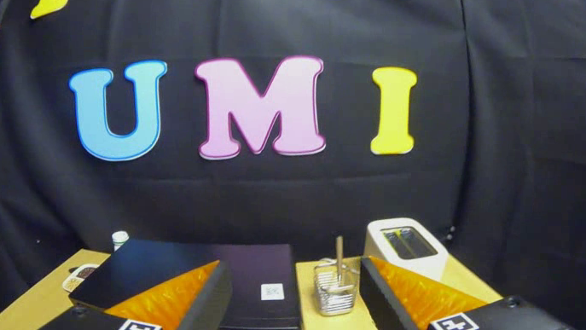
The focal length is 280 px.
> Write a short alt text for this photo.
Colourful letters hang on a black curtain above a table holding a black box-like object, a wire basket and a white appliance, with gripper fingers in the foreground.
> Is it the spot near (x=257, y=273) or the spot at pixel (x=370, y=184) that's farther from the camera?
The spot at pixel (x=370, y=184)
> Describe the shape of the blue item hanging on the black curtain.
It is shaped like a capital letter U with rounded edges.
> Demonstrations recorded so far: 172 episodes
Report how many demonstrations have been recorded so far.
So far, 172 episodes have been recorded.
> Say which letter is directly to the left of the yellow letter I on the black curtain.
The pink letter M is directly to the left of the yellow I.
